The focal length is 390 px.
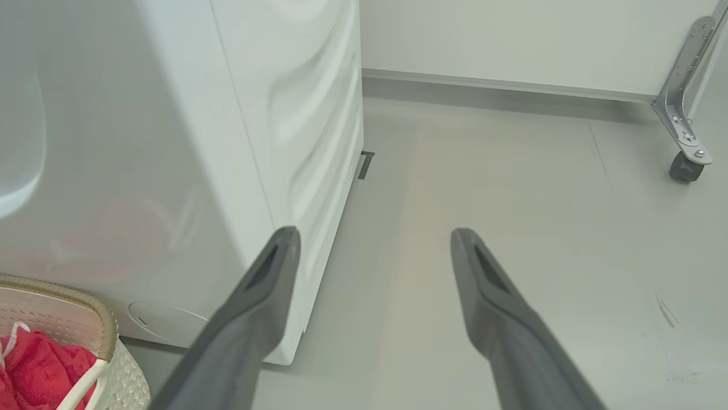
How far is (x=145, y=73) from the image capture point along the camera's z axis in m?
0.197

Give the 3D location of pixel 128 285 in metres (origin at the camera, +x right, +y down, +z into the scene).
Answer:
(-0.226, 0.076, 0.359)

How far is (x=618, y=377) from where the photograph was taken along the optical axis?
0.456 metres

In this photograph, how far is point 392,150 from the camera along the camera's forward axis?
2.665 feet

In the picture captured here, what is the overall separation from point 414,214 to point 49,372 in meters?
0.537

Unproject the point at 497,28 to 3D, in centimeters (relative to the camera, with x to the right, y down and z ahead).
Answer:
(25.7, -34.2, 77.2)

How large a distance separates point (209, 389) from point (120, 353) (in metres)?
0.371

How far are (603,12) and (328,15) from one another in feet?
1.829

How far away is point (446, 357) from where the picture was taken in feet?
1.576

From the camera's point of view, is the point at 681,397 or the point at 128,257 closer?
the point at 128,257

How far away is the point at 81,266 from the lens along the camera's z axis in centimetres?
34.9

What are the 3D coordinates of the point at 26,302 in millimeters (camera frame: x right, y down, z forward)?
(-369, 105, 399)

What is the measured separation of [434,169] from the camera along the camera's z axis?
0.765 metres

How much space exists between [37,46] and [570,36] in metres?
0.829

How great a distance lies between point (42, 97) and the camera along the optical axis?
216 mm

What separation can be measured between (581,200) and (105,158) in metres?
0.707

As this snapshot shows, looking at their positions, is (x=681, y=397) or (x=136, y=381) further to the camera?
(x=681, y=397)

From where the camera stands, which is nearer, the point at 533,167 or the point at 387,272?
the point at 387,272

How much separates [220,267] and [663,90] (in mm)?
906

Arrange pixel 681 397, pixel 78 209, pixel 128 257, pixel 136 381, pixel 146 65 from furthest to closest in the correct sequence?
pixel 681 397, pixel 136 381, pixel 128 257, pixel 78 209, pixel 146 65

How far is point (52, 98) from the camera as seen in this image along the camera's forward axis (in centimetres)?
21.6

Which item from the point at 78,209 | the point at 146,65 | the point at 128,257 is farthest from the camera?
the point at 128,257

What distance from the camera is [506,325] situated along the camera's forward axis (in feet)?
0.257
